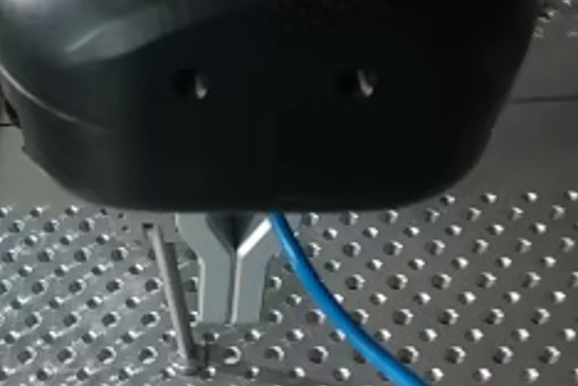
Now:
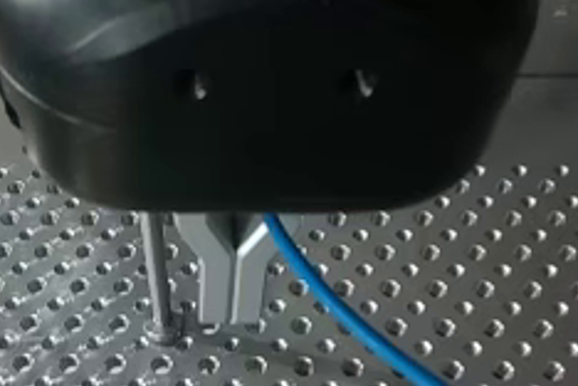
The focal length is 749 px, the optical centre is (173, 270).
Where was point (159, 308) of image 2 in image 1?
[182, 339]
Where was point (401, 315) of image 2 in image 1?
[413, 343]
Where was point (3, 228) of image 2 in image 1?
[40, 265]
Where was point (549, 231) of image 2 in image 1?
[558, 258]
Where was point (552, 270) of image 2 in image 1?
[559, 297]
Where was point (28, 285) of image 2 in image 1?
[64, 320]
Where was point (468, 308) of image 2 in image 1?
[477, 335]
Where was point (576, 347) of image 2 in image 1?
out of view
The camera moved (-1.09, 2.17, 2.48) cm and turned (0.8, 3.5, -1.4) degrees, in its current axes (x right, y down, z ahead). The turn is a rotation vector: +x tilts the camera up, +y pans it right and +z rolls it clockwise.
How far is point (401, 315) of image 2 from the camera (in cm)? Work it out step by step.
Match in image 1: (413, 343)
Lens distortion: small
Corrected for the turn = (413, 343) rotated by (-0.8, -3.5, 1.4) degrees = (362, 357)
Parallax in y = 357 − 315 = 42 px
Pixels from centre = 357 − 270 = 87 px
Depth = (focal length × move down − pixels from centre × move ahead) / parallax = (749 × 2.17 − 87 × 2.48) / 42 = (1625.33 − 215.76) / 42 = 1409.57 / 42 = 33.6 cm
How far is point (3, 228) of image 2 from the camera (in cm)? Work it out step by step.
Match in image 1: (40, 265)
Lens distortion: small
Corrected for the turn = (40, 265) rotated by (-0.8, -3.5, 1.4) degrees = (-8, 272)
Parallax in y = 272 − 228 = 44 px
Pixels from centre = 272 − 270 = 2 px
Depth = (focal length × move down − pixels from centre × move ahead) / parallax = (749 × 2.17 − 2 × 2.48) / 44 = (1625.33 − 4.96) / 44 = 1620.37 / 44 = 36.8 cm
